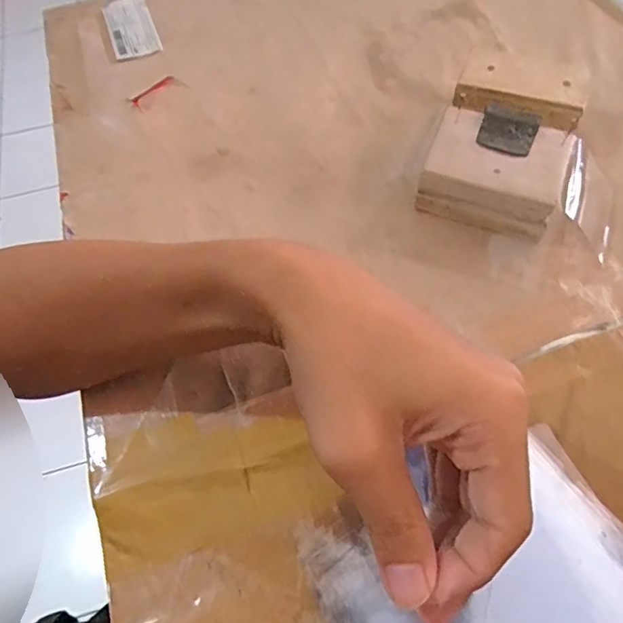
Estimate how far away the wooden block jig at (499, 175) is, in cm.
33.7
